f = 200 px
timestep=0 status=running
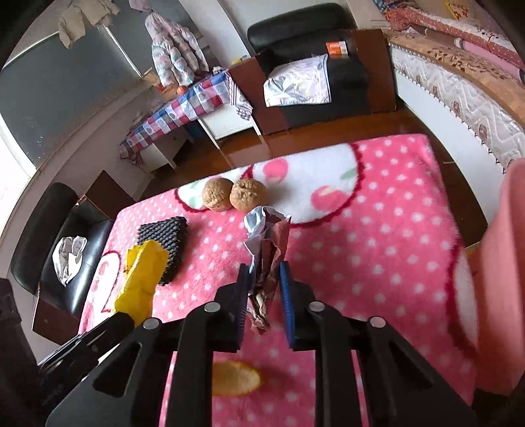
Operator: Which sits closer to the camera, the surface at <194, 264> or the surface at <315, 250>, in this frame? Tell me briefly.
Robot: Going with the surface at <315, 250>.
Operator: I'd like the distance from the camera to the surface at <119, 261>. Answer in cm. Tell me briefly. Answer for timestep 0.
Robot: The depth is 26.6 centimeters.
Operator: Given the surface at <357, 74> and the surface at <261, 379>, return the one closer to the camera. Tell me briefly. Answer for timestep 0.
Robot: The surface at <261, 379> is closest.
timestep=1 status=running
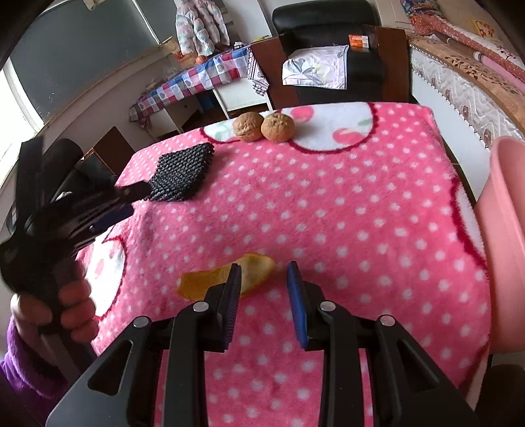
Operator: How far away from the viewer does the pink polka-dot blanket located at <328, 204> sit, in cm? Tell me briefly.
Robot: It's roughly 15.1 centimeters from the lens.
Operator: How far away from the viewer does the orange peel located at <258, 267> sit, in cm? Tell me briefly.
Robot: 12.6 centimeters or so.
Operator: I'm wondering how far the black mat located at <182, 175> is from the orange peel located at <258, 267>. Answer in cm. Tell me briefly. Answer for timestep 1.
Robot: Just about 15.5 centimeters.
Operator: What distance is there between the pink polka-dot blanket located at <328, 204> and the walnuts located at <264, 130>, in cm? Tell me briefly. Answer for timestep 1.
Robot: About 11.1 centimeters.
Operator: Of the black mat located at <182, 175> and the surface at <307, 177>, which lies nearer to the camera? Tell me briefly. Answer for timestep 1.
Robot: The surface at <307, 177> is the nearer one.
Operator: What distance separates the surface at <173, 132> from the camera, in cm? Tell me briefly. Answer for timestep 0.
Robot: Approximately 169.7 centimeters.
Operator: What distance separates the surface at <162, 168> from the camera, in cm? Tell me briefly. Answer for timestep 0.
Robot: I'd say 188.5 centimeters.
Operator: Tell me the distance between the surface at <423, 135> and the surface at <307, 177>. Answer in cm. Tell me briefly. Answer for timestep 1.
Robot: 13.5 centimeters or so.
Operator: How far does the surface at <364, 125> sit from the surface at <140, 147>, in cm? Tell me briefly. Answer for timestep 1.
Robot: They're about 201.3 centimeters apart.
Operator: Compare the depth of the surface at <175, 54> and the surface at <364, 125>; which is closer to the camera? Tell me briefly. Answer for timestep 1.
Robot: The surface at <364, 125> is the nearer one.
